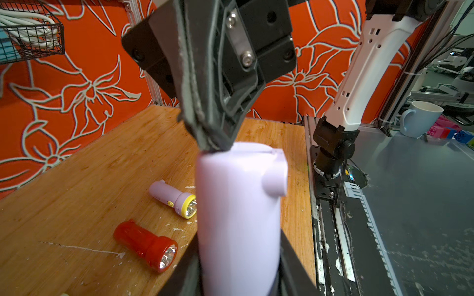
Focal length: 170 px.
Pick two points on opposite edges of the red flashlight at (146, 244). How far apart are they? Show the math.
Actual span ~ 12.5 cm
Edge pixels: (117, 226), (173, 260)
Apparent span = sqrt((173 - 117)**2 + (260 - 226)**2) = 66 px
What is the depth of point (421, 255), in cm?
30.4
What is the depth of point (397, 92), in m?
0.592
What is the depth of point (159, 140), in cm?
58.3
